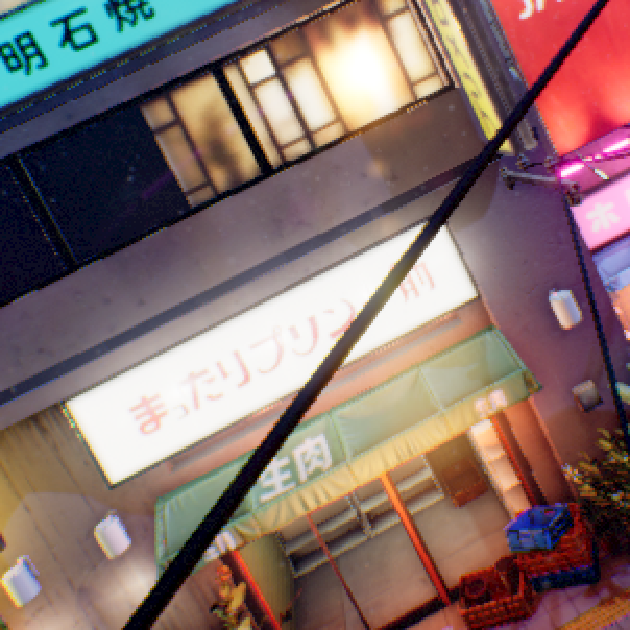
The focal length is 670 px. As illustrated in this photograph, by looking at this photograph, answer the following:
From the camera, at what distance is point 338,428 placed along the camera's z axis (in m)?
9.15

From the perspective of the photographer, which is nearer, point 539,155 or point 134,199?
point 539,155

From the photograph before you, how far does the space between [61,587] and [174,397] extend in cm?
302

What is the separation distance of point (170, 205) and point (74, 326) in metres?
1.93

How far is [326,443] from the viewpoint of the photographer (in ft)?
30.1

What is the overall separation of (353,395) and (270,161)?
342 centimetres

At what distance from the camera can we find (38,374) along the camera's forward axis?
9.04 m

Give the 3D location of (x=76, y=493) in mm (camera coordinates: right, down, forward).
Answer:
(-3086, 2221, 9782)

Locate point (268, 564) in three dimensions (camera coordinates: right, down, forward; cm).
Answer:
(-68, 393, 1204)

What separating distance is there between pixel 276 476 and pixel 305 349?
5.34 ft

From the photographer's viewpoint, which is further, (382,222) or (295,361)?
(295,361)

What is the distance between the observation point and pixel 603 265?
1110 centimetres

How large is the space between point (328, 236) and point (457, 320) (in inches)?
91.0

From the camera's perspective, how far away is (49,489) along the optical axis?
9.75 metres

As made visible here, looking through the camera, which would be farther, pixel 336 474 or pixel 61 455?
pixel 61 455

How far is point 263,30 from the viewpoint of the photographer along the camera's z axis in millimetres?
7994

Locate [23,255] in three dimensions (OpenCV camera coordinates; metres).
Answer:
(-3.81, -0.88, 9.29)

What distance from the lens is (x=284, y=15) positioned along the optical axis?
7948 mm

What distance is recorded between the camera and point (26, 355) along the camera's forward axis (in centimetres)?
897

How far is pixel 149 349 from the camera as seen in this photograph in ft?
29.6

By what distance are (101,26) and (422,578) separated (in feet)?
30.8
